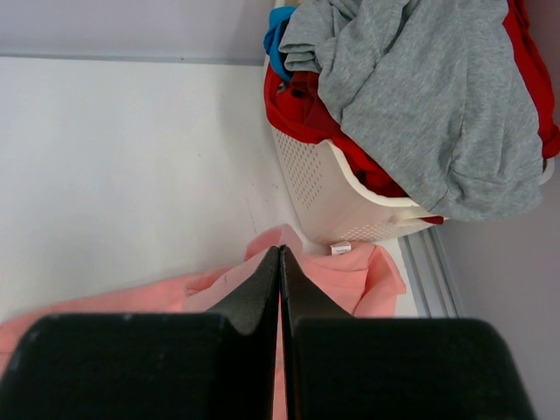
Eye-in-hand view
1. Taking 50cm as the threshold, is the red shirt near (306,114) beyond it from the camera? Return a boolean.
False
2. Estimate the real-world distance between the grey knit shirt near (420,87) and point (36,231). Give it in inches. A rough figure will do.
Looks like 18in.
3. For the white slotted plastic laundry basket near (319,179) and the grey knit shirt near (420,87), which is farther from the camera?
Looks like the white slotted plastic laundry basket.
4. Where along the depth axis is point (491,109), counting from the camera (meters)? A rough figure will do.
0.29m, roughly.
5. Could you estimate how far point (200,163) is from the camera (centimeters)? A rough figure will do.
It's roughly 50cm from the lens.
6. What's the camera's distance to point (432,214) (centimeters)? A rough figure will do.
Estimated at 35cm.
